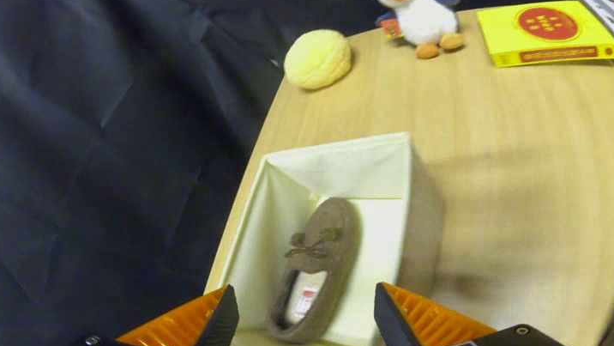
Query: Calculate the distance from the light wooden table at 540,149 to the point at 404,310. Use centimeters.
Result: Roughly 36.1 cm.
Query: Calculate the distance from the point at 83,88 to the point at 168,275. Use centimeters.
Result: Roughly 78.4 cm.
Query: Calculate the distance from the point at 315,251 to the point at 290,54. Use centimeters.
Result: Roughly 50.0 cm.
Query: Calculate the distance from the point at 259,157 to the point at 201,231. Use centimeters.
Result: Roughly 50.4 cm.
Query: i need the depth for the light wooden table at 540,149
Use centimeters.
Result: Somewhere near 29.7 cm.
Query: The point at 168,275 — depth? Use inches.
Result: It's roughly 33.5 in from the lens.
